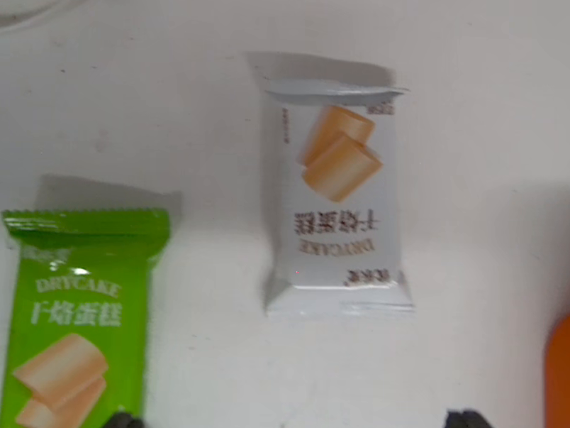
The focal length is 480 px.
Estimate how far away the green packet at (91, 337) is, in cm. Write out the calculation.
Real size ≈ 4.4 cm
Endpoints: (9, 332), (146, 341)
Size in pixels = √((146 - 9)² + (341 - 332)²) = 137 px
Depth = focal length × real size / size in pixels = 480 × 4.4 / 137 = 15.4 cm
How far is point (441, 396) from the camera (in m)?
0.182
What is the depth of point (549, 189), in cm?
19.5
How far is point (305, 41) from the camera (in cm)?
19.2
